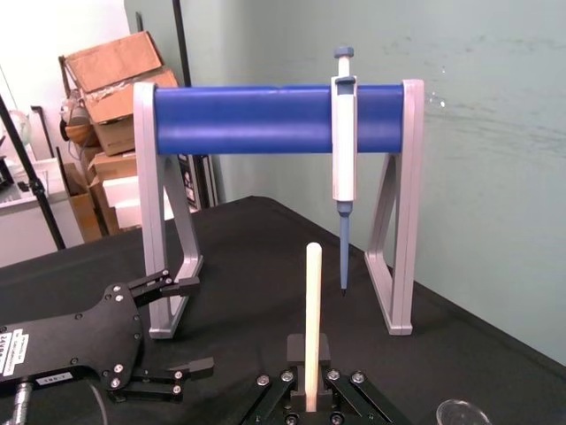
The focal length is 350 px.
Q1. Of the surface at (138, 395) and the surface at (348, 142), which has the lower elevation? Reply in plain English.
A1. It's the surface at (138, 395).

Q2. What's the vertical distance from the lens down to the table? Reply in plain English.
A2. It's 0.315 m up.

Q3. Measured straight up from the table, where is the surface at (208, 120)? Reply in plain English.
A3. Its height is 0.240 m.

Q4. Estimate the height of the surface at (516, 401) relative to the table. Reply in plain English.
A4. Its height is 0.000 m.

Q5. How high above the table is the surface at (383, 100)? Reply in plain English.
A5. It's 0.256 m up.

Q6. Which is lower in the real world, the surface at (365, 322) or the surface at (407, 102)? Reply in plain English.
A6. It's the surface at (365, 322).

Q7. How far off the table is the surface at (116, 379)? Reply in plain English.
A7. Its height is 0.107 m.

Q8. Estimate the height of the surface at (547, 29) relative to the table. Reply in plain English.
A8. Its height is 0.319 m.

